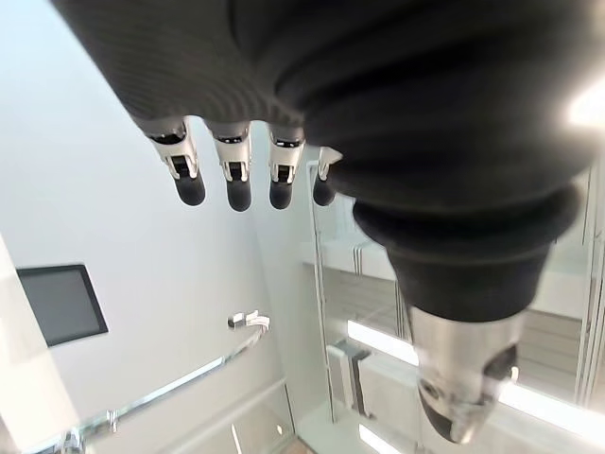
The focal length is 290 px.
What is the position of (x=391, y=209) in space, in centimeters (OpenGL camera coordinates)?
(1.9, 0.6, -6.6)

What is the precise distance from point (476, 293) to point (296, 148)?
0.385 feet

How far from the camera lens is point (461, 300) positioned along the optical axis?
0.216 ft

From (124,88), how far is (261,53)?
0.170 feet

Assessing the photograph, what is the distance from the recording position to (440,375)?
85 mm

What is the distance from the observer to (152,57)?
72 mm

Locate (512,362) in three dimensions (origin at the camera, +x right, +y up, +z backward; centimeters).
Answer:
(6.2, -3.9, -8.7)

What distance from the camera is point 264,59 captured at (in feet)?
0.207

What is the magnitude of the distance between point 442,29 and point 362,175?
0.097 ft

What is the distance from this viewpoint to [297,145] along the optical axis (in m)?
0.151

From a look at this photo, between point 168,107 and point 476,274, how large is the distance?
0.325ft

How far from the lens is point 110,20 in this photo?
63 mm

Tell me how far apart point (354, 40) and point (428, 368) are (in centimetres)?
8.9

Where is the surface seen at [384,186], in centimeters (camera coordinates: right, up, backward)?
(1.6, 1.0, -6.2)

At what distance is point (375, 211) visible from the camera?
7.2cm

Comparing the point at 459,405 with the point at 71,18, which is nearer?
the point at 71,18

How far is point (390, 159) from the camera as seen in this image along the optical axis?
0.191 ft

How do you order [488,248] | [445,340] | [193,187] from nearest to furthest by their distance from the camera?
[488,248] < [445,340] < [193,187]

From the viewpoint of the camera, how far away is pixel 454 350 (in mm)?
77

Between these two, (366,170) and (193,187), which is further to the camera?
(193,187)

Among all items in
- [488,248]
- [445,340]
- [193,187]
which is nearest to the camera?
[488,248]

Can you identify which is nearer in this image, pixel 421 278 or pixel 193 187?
pixel 421 278
